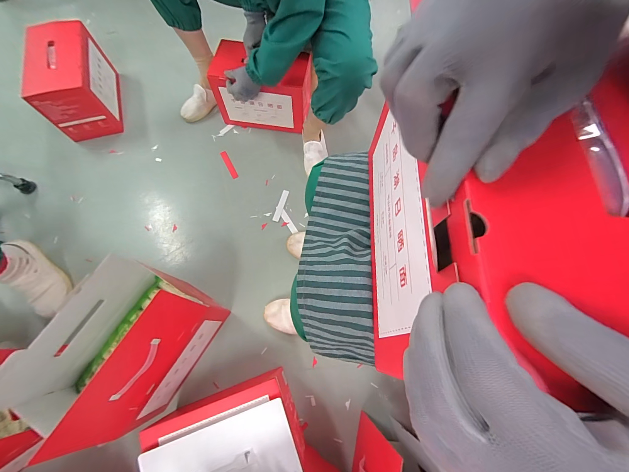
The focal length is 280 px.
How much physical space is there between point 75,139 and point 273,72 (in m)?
0.843

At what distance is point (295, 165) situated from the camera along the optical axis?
1.010m

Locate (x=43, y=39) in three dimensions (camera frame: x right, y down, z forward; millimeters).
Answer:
(-912, -661, 931)

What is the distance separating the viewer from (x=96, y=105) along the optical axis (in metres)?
0.945

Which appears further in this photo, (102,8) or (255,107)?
(102,8)

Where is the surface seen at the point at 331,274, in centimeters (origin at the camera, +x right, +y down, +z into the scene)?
(2.1, 4.7, 33.6)

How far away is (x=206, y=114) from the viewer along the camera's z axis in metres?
1.073

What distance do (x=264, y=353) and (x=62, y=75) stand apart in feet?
3.537

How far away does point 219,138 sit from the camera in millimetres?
1052

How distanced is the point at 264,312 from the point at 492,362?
766mm

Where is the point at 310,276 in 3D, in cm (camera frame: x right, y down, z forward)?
(-0.5, 4.9, 33.6)

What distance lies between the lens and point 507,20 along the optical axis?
11.1 cm

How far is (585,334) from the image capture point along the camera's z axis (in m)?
0.099

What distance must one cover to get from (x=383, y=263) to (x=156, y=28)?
1.755 meters

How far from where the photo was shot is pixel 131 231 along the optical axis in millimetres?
948

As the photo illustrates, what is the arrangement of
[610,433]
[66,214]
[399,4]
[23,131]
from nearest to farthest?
[610,433]
[66,214]
[23,131]
[399,4]

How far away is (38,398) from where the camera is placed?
1.794ft

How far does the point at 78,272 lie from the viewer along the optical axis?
0.874 m

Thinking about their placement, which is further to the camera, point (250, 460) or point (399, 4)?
point (399, 4)

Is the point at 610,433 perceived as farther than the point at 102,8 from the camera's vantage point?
No

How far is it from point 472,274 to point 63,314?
0.634 metres

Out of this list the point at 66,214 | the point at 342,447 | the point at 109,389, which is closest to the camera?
the point at 109,389

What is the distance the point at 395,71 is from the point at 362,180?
268 millimetres
